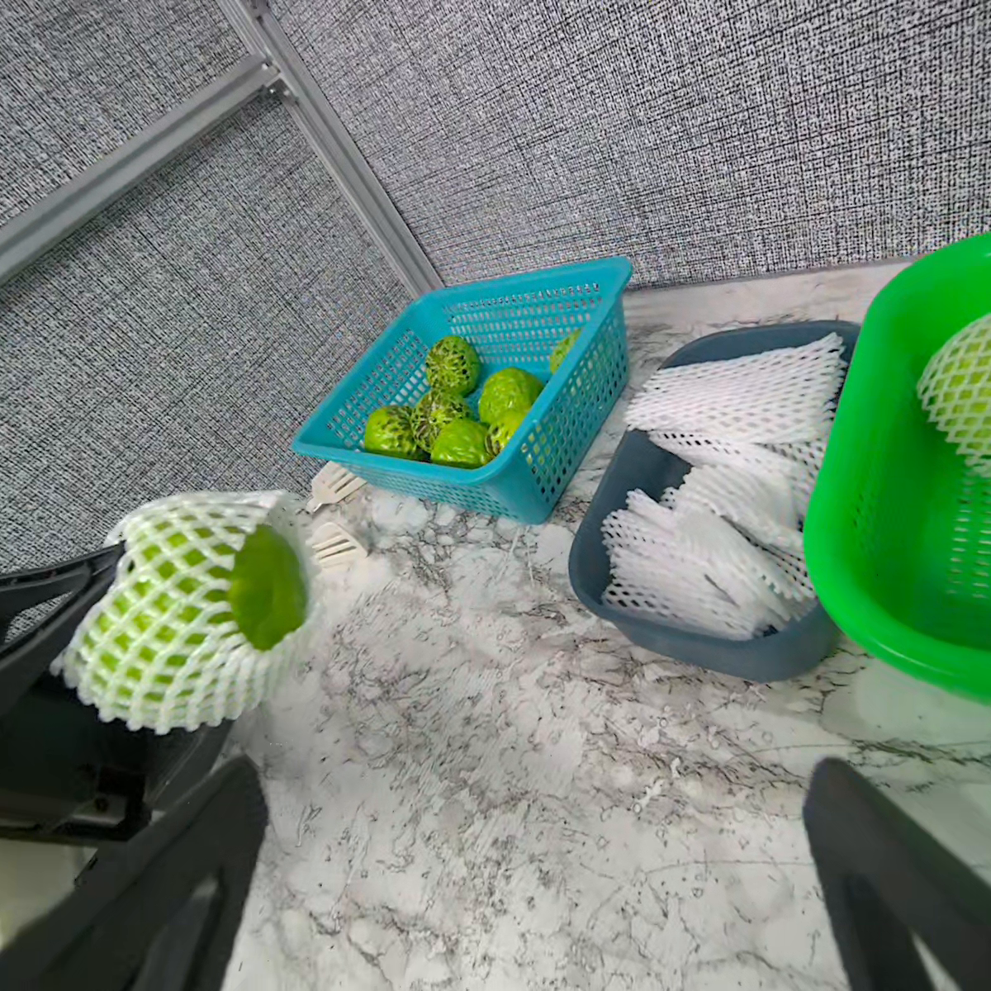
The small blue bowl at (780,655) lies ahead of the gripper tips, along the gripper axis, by 0.157 metres.
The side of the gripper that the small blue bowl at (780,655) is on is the right.
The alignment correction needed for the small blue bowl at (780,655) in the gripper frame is 0.121 metres to the right and 0.115 metres down.
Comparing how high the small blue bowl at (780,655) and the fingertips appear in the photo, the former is higher.
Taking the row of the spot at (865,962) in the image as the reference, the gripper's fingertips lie above it.
